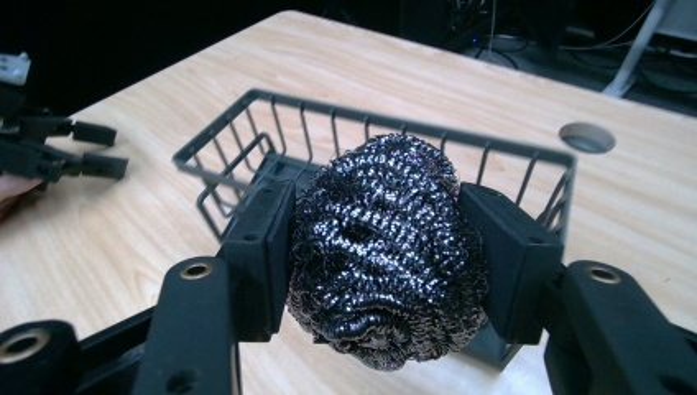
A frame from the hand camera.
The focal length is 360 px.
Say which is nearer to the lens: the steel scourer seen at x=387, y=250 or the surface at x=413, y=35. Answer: That would be the steel scourer seen at x=387, y=250.
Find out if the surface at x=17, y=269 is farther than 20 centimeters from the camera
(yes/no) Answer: Yes.
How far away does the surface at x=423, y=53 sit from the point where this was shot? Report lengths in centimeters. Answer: Looks like 50 centimeters.
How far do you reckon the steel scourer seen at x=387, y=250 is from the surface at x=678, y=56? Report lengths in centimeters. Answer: 221 centimeters or so.
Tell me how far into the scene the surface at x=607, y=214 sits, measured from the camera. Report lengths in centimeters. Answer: The surface at x=607, y=214 sits about 29 centimeters away.
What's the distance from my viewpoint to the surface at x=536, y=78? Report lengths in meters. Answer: 0.43 meters from the camera.
